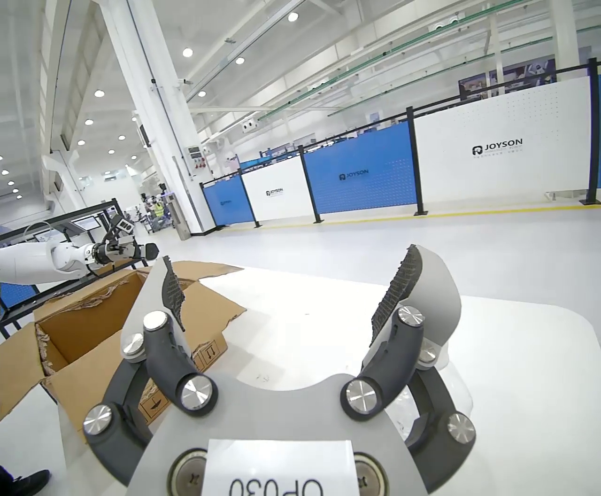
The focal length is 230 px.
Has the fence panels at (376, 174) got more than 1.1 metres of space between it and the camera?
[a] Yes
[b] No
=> [a] Yes
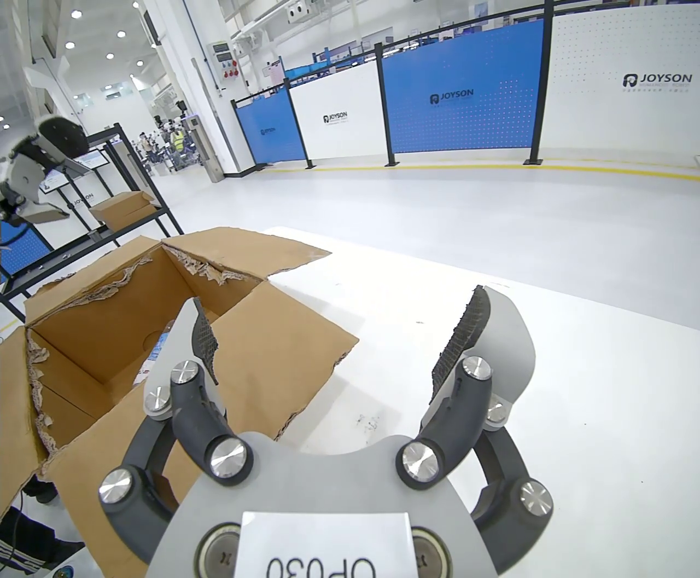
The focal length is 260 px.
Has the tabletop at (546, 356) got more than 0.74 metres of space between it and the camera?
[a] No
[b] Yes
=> [a] No
